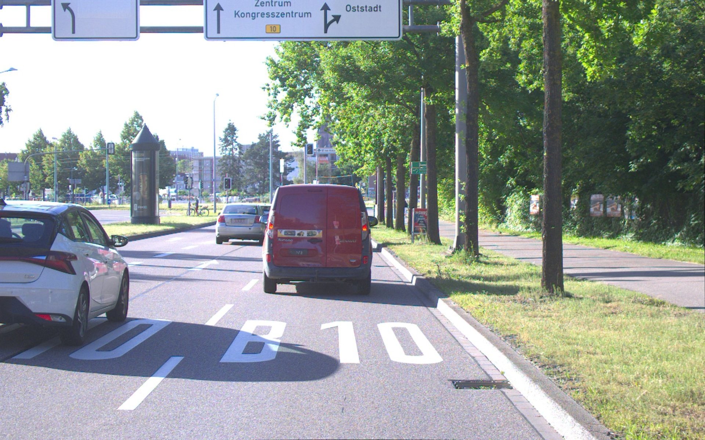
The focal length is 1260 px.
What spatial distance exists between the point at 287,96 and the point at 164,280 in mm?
34047

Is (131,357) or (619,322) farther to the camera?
(619,322)

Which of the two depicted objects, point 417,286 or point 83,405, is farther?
point 417,286

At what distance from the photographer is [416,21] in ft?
122

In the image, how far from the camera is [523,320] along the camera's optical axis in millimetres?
13816

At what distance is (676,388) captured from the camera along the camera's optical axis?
903 centimetres

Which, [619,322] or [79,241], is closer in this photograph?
[79,241]

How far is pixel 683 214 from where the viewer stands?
41.7 meters

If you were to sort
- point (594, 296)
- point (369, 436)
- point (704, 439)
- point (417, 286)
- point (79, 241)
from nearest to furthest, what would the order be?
1. point (704, 439)
2. point (369, 436)
3. point (79, 241)
4. point (594, 296)
5. point (417, 286)

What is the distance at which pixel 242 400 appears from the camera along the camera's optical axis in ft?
30.7

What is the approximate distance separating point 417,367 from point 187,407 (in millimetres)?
2861

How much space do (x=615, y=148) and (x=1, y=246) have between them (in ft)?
108

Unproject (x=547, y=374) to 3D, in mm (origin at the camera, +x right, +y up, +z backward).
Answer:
(1566, -1258, -9972)

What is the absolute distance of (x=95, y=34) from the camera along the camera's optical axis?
31.8 meters

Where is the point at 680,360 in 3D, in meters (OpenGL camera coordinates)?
(2.85, -1.25, -10.87)

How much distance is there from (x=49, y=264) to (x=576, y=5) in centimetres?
878

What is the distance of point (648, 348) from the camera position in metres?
11.5

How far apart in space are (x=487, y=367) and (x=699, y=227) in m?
30.6

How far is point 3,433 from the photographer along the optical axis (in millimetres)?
7838

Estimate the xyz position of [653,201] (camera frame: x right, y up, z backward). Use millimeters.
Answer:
(10620, 471, -43983)

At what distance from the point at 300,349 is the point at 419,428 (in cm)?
414

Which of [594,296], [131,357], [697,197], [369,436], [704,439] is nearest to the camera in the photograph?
[704,439]

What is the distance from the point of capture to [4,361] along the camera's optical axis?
11321 mm
